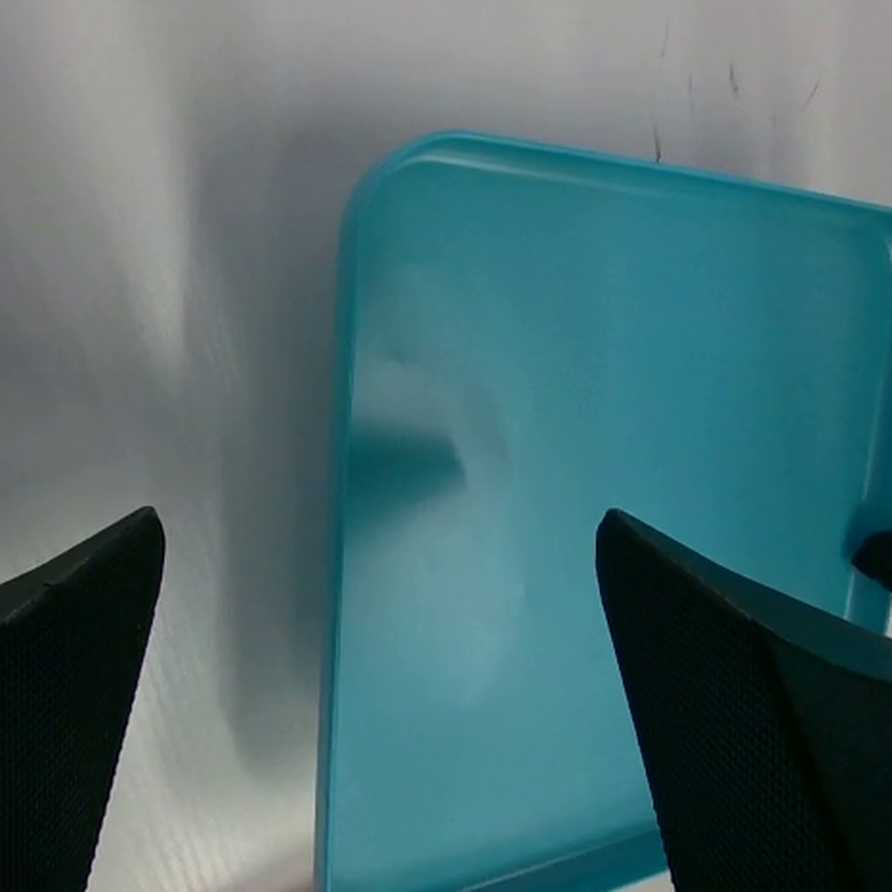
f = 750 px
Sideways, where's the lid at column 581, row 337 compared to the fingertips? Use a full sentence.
Compared with the fingertips, the lid at column 581, row 337 sits off to the side by 51mm to the right.
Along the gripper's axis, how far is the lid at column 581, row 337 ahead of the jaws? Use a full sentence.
Along the gripper's pointing direction, the lid at column 581, row 337 lies ahead of the fingertips by 58mm.
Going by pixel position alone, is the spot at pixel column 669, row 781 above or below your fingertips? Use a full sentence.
In the camera image, the spot at pixel column 669, row 781 is below the fingertips.
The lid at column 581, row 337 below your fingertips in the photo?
No.
